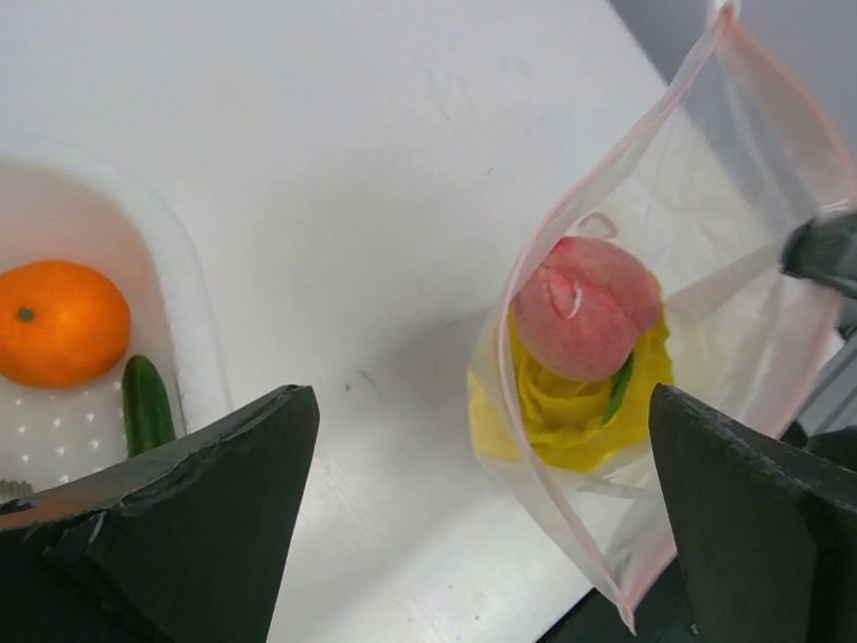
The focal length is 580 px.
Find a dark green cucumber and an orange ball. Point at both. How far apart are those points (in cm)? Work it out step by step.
Dark green cucumber: pixel (150, 429), depth ≈ 34.7 cm
Orange ball: pixel (51, 318), depth ≈ 31.2 cm
Offset across the image ≈ 7.5 cm
Depth offset = 34.7 - 31.2 = 3.5 cm
Distance = √(offset across the image² + depth offset²) = √(7.5² + 3.5²) = 8.3 cm
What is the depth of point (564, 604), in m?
0.439
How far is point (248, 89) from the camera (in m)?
0.478
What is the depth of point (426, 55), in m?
0.556
